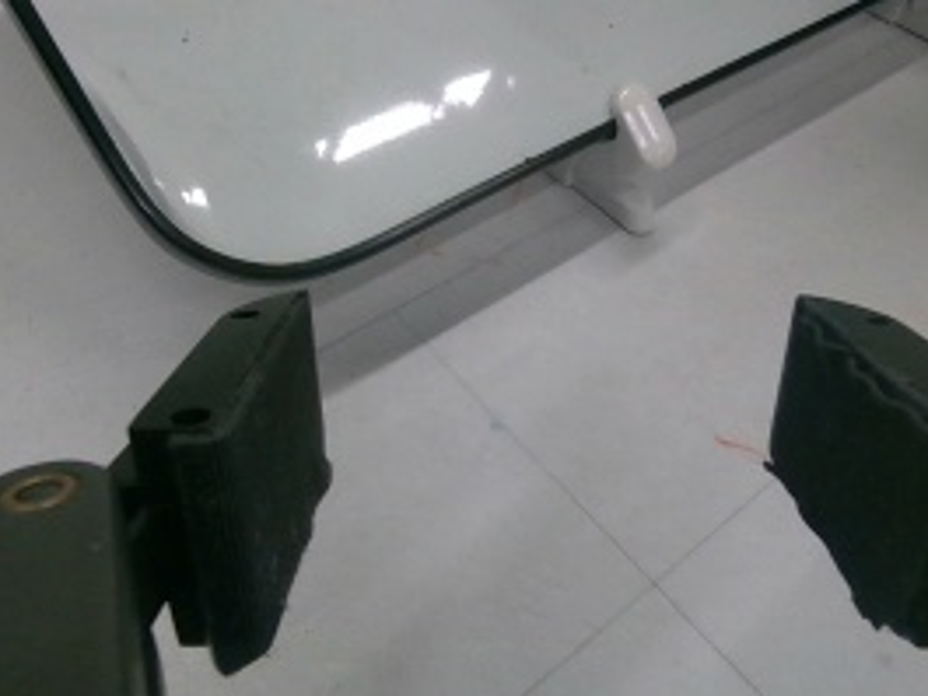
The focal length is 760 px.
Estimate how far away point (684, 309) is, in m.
0.201
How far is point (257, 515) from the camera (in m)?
0.083
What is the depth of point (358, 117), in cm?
16.1
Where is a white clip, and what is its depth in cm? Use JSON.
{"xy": [611, 169], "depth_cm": 20.3}
